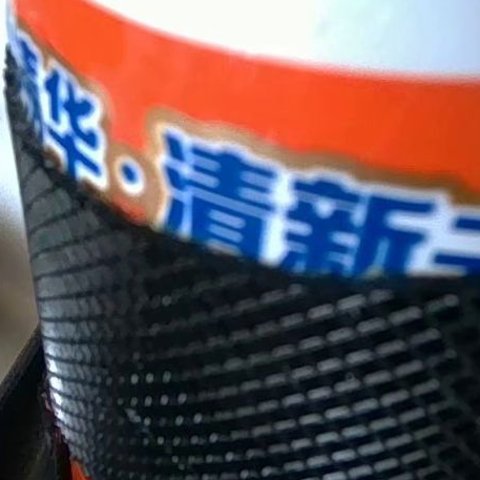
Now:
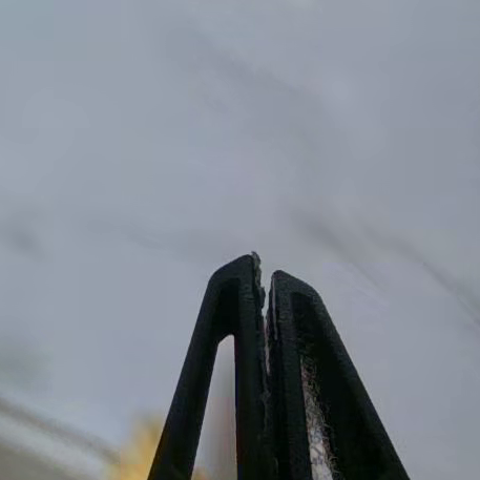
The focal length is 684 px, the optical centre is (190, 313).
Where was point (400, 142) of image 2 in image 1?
out of view
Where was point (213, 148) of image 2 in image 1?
out of view
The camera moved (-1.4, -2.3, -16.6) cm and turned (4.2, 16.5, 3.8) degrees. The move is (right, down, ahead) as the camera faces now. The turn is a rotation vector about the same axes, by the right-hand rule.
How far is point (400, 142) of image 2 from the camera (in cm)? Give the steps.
Same point in image 1: out of view, so can't triangulate
Depth by eye: about 35.9 cm
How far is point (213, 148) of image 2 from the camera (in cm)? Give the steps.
Same point in image 1: out of view, so can't triangulate
Depth by eye: about 39.8 cm
